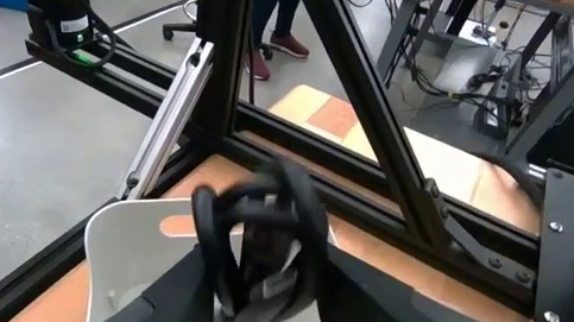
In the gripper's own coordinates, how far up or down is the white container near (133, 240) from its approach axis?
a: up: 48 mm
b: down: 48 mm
b

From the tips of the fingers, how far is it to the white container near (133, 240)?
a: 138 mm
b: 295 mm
a

